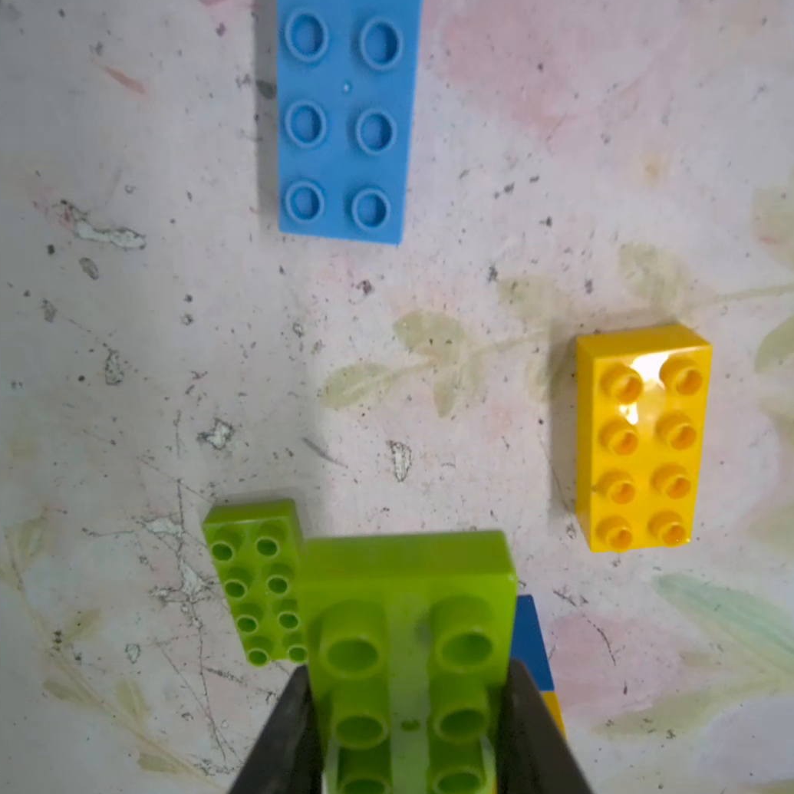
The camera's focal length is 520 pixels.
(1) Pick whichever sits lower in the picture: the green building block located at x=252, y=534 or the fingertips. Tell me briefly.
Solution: In the picture, the fingertips appear lower than the green building block located at x=252, y=534.
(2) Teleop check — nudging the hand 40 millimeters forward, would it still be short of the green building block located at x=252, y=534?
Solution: Yep.
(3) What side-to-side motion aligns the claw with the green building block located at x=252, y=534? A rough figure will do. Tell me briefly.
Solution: Approximately 55 millimeters left.
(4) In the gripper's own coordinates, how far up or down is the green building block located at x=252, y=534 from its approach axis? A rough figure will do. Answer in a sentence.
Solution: The gripper should go 32 millimeters down.
